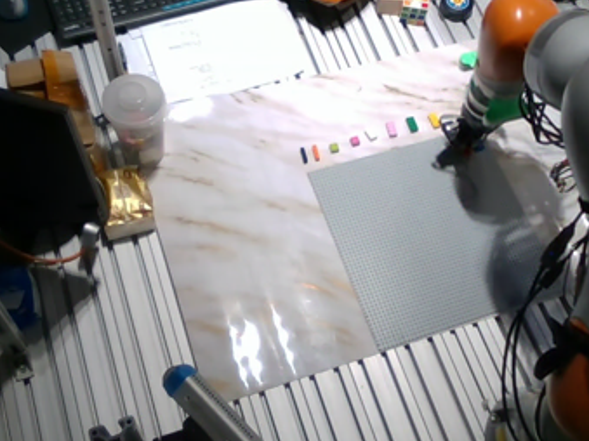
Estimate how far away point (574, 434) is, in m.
0.98
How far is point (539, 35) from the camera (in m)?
1.07
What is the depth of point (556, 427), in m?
0.99
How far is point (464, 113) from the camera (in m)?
1.47
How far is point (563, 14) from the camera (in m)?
1.06
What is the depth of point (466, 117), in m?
1.46
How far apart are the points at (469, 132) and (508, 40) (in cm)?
33.8
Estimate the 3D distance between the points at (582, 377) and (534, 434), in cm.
24.9
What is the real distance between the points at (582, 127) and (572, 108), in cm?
2.6
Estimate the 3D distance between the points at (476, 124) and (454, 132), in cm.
5.6
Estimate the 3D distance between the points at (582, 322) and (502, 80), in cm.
46.9
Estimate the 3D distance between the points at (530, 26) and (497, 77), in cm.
11.9
